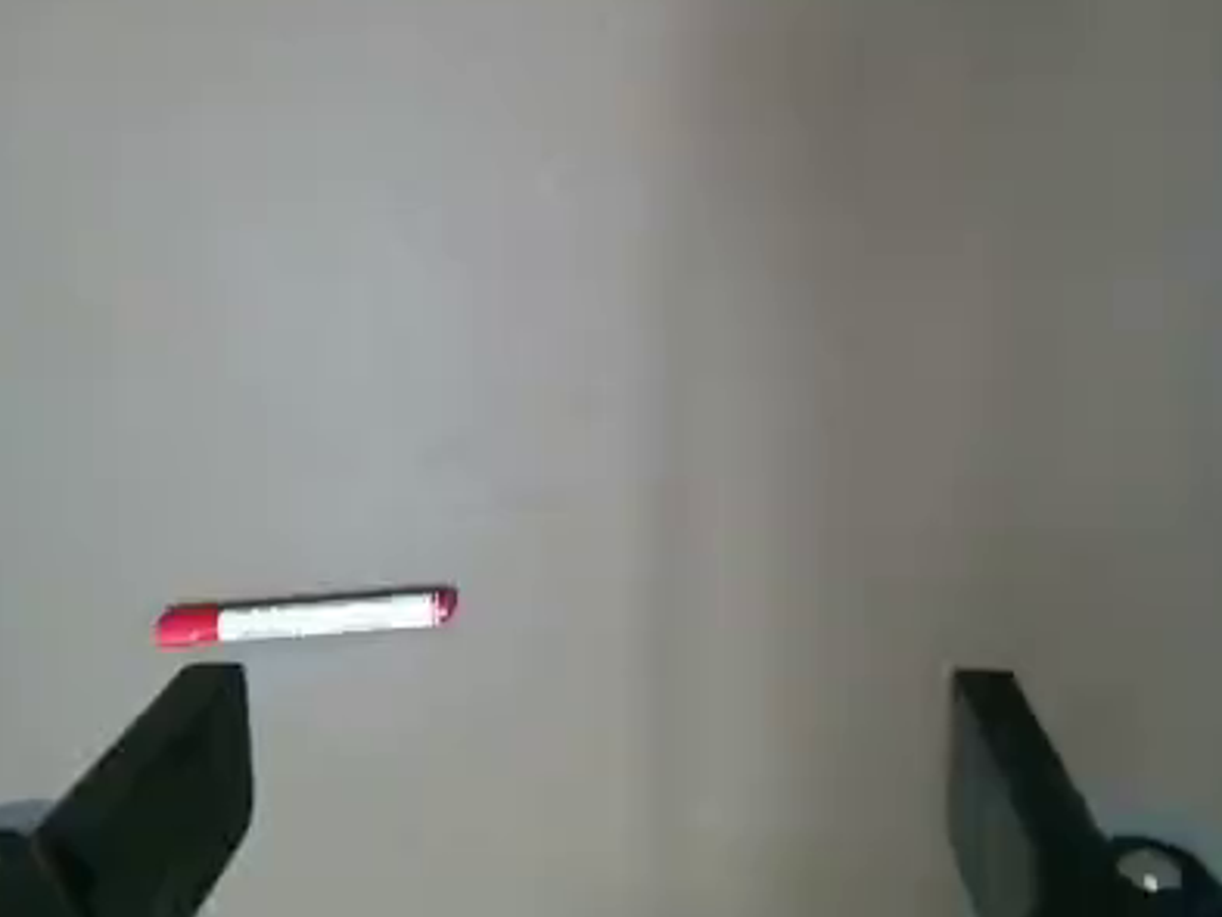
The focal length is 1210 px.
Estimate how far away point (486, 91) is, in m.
0.55
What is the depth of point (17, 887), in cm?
9.4
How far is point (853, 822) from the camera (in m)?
0.64
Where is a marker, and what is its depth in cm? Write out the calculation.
Position in the image: (191, 623)
Edge pixels: (155, 627), (456, 606)
Size in the image = sqrt((456 - 155)^2 + (627 - 606)^2) = 302 px
Physical size: about 15.0 cm
Distance = focal length * physical size / size in the image = 1210 * 15.0 / 302 = 60.1 cm
